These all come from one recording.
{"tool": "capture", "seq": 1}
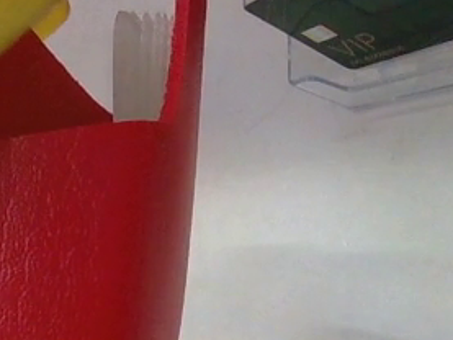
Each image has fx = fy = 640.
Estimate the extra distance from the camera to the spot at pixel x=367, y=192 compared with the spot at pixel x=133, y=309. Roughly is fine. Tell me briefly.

Just about 179 mm.

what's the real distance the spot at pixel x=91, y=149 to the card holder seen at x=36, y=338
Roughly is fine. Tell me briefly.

Around 24 mm, point to point.

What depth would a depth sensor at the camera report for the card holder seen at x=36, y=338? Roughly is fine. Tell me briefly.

Close to 74 mm.

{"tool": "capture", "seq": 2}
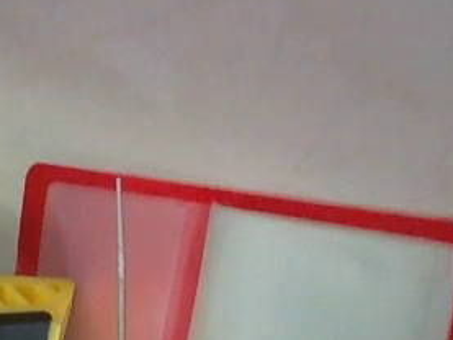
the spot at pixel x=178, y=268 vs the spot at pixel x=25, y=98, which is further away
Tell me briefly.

Probably the spot at pixel x=25, y=98.

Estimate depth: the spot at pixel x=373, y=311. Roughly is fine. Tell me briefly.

The spot at pixel x=373, y=311 sits about 184 mm away.

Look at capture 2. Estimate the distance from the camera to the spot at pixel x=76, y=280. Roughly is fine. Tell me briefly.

229 mm from the camera.

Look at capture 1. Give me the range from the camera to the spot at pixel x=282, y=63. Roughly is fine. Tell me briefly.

312 mm, roughly.

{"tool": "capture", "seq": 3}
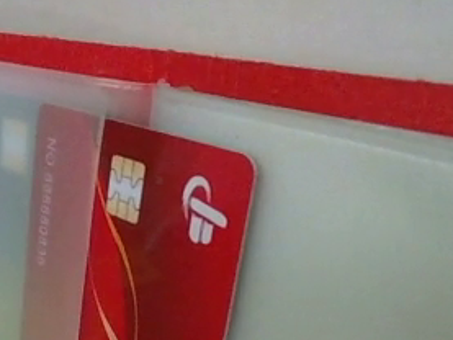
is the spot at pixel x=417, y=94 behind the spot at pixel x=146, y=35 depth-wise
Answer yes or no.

No

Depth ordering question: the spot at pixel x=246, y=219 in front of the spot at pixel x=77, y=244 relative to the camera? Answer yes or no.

Yes

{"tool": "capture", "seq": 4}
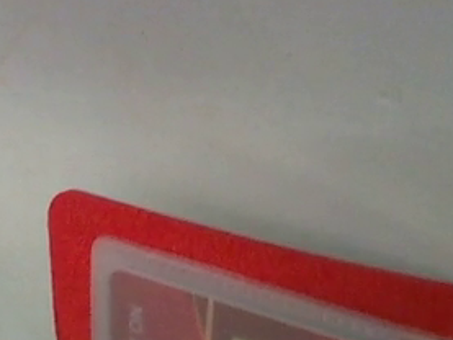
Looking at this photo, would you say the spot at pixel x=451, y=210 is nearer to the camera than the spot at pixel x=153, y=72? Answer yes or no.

Yes

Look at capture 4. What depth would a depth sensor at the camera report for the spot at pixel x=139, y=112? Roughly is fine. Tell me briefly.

Looks like 124 mm.

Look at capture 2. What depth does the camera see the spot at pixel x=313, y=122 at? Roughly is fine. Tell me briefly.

Estimated at 200 mm.

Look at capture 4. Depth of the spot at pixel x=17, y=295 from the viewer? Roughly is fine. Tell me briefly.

Roughly 172 mm from the viewpoint.

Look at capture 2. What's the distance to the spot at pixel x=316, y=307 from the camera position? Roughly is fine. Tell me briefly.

The camera is 191 mm from the spot at pixel x=316, y=307.

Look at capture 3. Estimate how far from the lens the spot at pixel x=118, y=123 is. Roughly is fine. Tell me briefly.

The spot at pixel x=118, y=123 sits about 122 mm away.

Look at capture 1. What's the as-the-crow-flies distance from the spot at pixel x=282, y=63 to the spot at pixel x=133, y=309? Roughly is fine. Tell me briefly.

Straight line: 247 mm.

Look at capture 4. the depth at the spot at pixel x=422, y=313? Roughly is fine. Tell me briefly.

Its depth is about 94 mm.

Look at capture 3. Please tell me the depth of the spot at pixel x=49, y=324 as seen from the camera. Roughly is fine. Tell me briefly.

137 mm.

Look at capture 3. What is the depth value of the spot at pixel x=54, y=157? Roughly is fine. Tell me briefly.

133 mm from the camera.

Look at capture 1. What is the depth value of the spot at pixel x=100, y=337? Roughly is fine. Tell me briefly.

Estimated at 75 mm.

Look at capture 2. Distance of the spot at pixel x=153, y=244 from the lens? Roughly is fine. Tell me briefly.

Roughly 217 mm.

